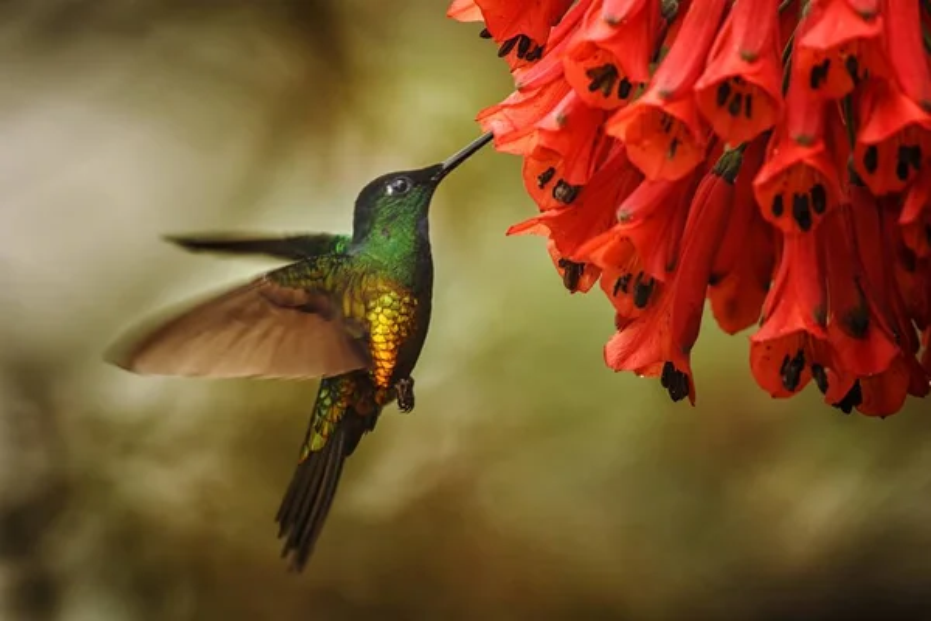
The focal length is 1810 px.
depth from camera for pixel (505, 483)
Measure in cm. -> 73.6cm.
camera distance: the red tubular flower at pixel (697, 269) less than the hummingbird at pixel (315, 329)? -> Yes.
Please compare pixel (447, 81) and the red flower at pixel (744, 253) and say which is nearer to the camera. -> The red flower at pixel (744, 253).
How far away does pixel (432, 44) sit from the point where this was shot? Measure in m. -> 0.746m.
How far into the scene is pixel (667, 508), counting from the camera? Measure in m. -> 0.722m.
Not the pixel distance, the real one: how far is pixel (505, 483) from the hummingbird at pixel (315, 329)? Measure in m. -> 0.209m.
